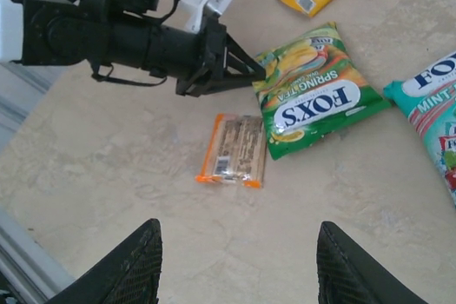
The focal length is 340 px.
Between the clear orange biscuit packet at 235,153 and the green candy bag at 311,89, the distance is 11 cm.
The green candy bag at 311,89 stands 4 cm high.
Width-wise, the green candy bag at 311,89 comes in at 12 cm.
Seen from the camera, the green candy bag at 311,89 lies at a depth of 39 cm.
